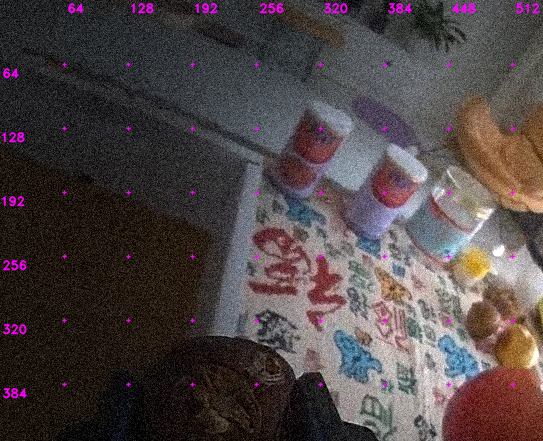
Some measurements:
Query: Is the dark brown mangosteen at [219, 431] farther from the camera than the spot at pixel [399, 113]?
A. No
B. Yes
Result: A.
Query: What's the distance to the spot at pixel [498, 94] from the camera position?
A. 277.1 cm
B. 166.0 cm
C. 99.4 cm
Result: A.
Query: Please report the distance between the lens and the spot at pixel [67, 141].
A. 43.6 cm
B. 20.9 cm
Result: A.
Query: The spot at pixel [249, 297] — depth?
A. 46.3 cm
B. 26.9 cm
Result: A.
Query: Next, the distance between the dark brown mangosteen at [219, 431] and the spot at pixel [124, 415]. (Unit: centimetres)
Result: 2.1 cm.
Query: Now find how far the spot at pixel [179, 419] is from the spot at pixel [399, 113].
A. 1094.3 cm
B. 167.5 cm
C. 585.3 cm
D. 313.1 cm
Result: D.
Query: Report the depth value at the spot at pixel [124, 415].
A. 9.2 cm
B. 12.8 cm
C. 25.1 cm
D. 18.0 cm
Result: A.
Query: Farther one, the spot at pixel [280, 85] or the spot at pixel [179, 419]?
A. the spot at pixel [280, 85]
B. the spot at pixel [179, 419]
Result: A.
